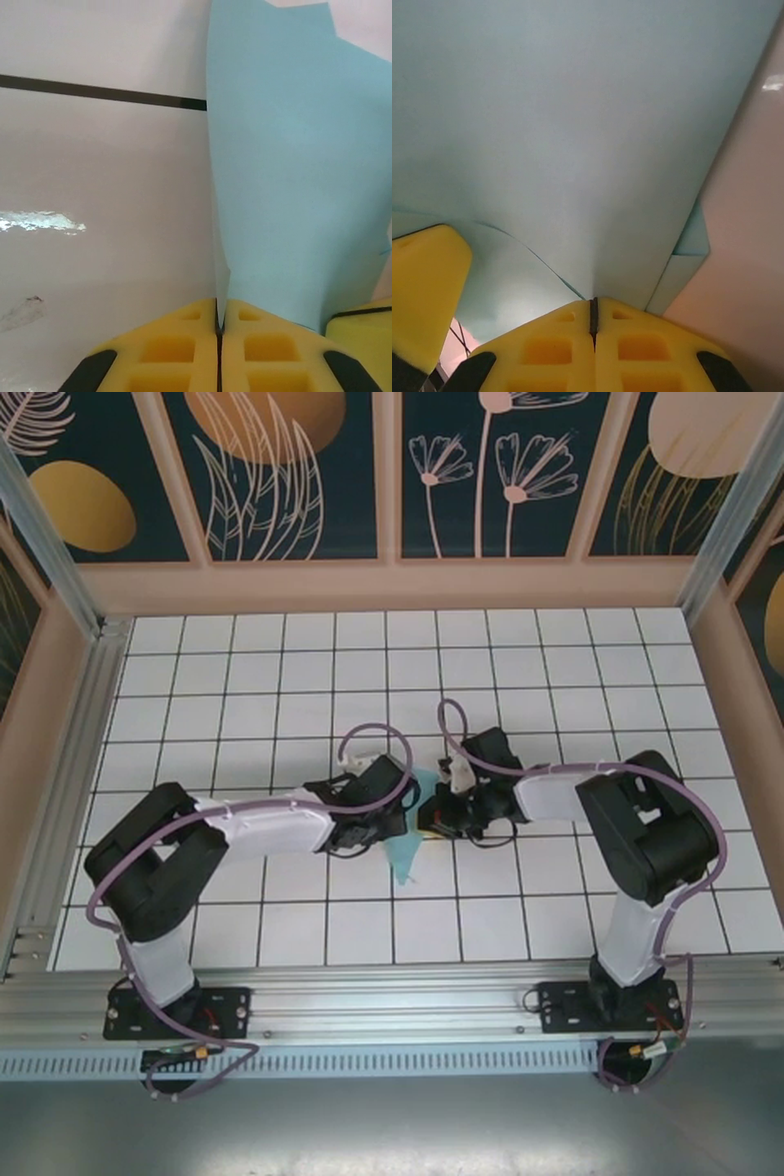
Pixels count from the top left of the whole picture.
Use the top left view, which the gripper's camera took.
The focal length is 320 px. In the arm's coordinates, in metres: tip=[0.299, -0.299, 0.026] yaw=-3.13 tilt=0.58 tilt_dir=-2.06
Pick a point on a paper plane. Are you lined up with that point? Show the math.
Paper plane: pixel (306, 180)
Spot straight below the gripper: (204, 298)
Gap right in the image ≈ 0.038 m
Gap up in the image ≈ 0.043 m
Image right, in the arm's axes = (cos(yaw), sin(yaw)) = (cos(-3.13), sin(-3.13)) = (-1.000, -0.012)
Image up, in the arm's axes = (-sin(yaw), cos(yaw)) = (0.012, -1.000)
Move = gap right × image right + gap up × image up = 0.038 × (-1.000, -0.012) + 0.043 × (0.012, -1.000) = (-0.037, -0.043) m
Goal = tip + move = (0.299, -0.299) + (-0.037, -0.043) = (0.262, -0.342) m
Distance to move = √((-0.037)² + (-0.043)²) = 0.057 m
Lined up (within 0.02 m)? 0.057 ≥ 0.02, so no
